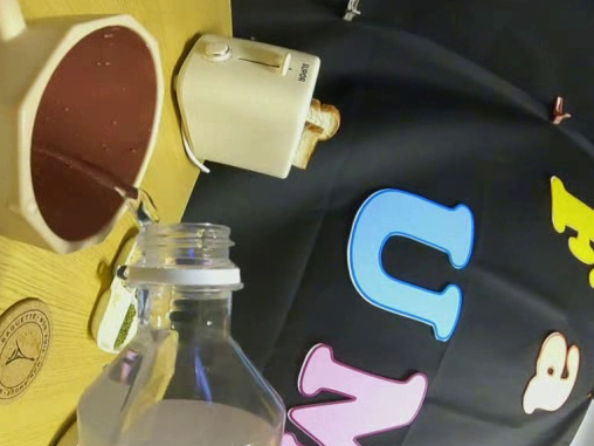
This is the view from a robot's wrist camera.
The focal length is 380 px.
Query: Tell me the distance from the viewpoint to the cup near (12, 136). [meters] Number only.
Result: 0.046
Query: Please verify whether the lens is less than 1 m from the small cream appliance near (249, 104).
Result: Yes
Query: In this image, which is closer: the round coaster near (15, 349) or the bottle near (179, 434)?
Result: bottle
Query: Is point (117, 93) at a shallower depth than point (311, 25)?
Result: Yes
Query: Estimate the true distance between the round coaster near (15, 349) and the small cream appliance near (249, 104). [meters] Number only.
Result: 0.370
